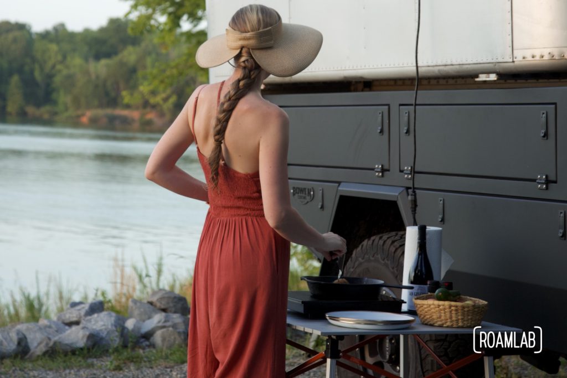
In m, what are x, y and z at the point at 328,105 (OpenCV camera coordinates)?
(0.27, -0.50, 8.17)

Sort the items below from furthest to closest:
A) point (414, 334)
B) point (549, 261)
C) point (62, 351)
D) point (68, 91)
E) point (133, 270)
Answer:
point (68, 91) > point (133, 270) > point (62, 351) > point (549, 261) > point (414, 334)

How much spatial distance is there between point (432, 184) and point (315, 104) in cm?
147

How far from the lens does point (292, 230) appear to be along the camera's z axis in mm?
4931

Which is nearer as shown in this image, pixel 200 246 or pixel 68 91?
pixel 200 246

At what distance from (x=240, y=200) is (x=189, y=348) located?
660 mm

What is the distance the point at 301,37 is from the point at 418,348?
2372 mm

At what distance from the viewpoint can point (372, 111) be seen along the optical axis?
764cm

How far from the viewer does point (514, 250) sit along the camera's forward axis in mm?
6395

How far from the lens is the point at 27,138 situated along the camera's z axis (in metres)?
77.0

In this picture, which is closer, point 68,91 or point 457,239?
point 457,239

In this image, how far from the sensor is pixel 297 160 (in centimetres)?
857

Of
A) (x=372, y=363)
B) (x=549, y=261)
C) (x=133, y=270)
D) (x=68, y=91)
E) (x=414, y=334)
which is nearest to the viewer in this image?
(x=414, y=334)

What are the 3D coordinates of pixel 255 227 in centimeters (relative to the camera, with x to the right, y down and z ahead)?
(-10, 14, 510)

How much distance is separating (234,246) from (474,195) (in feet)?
6.54

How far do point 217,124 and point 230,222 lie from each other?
1.38 ft

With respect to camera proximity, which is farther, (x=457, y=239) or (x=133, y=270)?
(x=133, y=270)

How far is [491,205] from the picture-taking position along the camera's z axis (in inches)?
258

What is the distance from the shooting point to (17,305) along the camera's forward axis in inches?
553

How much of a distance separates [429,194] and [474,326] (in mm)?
1913

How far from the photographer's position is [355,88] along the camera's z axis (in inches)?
342

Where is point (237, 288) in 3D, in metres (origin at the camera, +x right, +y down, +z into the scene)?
(-0.17, 0.37, 5.03)

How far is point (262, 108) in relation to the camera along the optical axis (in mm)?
4885
